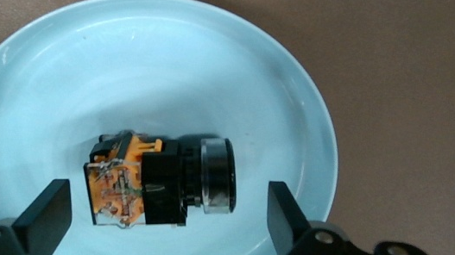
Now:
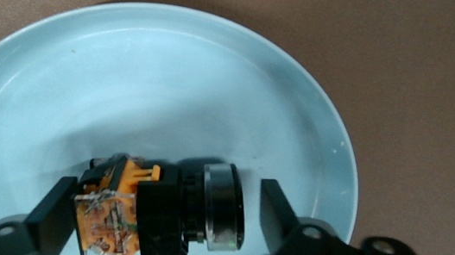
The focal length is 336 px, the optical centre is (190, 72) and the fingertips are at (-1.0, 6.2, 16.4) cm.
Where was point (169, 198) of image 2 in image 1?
[169, 167]
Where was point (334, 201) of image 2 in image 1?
[316, 173]
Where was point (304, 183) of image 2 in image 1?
[291, 158]
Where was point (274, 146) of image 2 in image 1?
[264, 124]
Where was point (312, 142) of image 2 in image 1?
[297, 121]
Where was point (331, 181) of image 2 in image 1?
[315, 156]
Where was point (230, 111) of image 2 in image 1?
[225, 92]
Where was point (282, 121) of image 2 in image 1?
[272, 101]
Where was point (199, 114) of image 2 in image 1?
[197, 94]
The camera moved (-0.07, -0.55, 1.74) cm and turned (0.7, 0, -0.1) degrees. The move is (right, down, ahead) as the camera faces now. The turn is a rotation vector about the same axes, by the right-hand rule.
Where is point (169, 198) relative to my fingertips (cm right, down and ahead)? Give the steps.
Match in image 1: (169, 167)
Lens distortion: small
Without the rotation = (169, 167) rotated by (-0.7, 0, 0.1) degrees = (169, 171)
Disparity in y = 171 − 198 = -27 px
Pixels from centre = 171 − 72 = 99 px
Depth = (focal length × move down − pixels from centre × move ahead) / disparity = (336 × (-0.55) − 99 × 1.74) / (-27) = (-184.8 − 172.26) / (-27) = -357.06 / (-27) = 13.2 cm
Right of the camera = (x − centre x) × depth / focal length = (169 − 190) × 13.2 / 336 = -0.8 cm
Down from the camera = (y − centre y) × depth / focal length = (198 − 72) × 13.2 / 336 = 4.9 cm
From the fingertips = (right, down, depth) − fingertips = (-0.8, 4.9, 13.2) − (-1.0, 6.2, 16.4) = (0.2, -1.3, -3.2) cm
Between the fingers? maybe
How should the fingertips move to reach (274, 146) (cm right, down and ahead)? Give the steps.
Match in image 1: (264, 124)
Lens distortion: small
Without the rotation = (264, 124) rotated by (-0.7, 0, 0.1) degrees = (264, 128)
Disparity in y = 128 − 146 = -18 px
Pixels from centre = 128 − 72 = 56 px
Depth = (focal length × move down − pixels from centre × move ahead) / disparity = (336 × (-0.55) − 56 × 1.74) / (-18) = (-184.8 − 97.44) / (-18) = -282.24 / (-18) = 15.7 cm
Right of the camera = (x − centre x) × depth / focal length = (274 − 190) × 15.7 / 336 = 3.9 cm
Down from the camera = (y − centre y) × depth / focal length = (146 − 72) × 15.7 / 336 = 3.5 cm
From the fingertips = (right, down, depth) − fingertips = (3.9, 3.5, 15.7) − (-1.0, 6.2, 16.4) = (4.9, -2.7, -0.7) cm
Between the fingers? no
